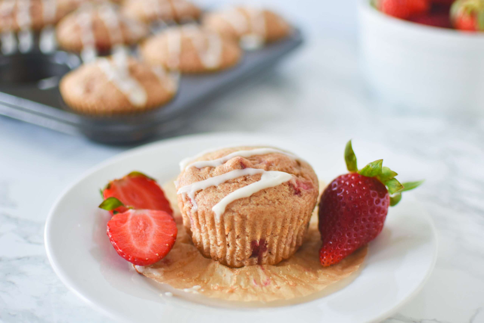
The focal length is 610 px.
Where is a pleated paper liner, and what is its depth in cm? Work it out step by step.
Pixel: (255, 276)
Endpoints: (137, 268), (354, 276)
Apparent span = √((354 - 137)² + (276 - 268)²) = 217 px
Physical span ≈ 10.5 cm
Distance = focal length · physical span / apparent span = 610 · 10.5 / 217 = 29.5 cm
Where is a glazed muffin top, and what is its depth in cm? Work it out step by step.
Pixel: (247, 181)
Endpoints: (176, 183), (316, 179)
Apparent span = √((316 - 176)² + (183 - 179)²) = 140 px
Physical span ≈ 7.0 cm
Distance = focal length · physical span / apparent span = 610 · 7.0 / 140 = 30.5 cm
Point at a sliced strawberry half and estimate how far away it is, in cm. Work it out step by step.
Pixel: (142, 235)
Endpoints: (107, 234), (176, 236)
Apparent span = √((176 - 107)² + (236 - 234)²) = 69 px
Physical span ≈ 3.4 cm
Distance = focal length · physical span / apparent span = 610 · 3.4 / 69 = 30.1 cm
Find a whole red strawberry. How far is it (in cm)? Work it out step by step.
Pixel: (355, 207)
Endpoints: (321, 263), (382, 159)
Apparent span = √((382 - 321)² + (263 - 159)²) = 121 px
Physical span ≈ 6.0 cm
Distance = focal length · physical span / apparent span = 610 · 6.0 / 121 = 30.2 cm
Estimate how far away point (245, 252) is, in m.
0.304
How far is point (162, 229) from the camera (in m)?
0.300
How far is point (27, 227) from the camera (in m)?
0.347
